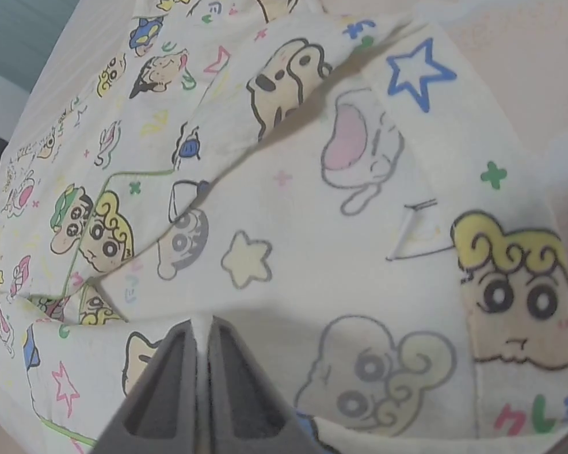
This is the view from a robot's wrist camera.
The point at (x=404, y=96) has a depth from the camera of 10.3 centimetres.
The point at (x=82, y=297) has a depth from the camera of 15.0 centimetres.
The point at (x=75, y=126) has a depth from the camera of 26.3 centimetres.
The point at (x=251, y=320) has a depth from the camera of 11.0 centimetres.
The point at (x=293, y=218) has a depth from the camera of 11.7 centimetres.
